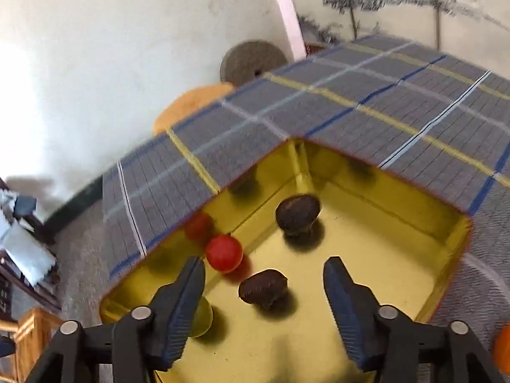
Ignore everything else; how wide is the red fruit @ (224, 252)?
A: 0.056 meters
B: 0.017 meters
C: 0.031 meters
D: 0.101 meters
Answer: C
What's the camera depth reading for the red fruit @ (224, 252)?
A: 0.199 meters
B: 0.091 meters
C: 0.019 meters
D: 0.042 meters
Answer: A
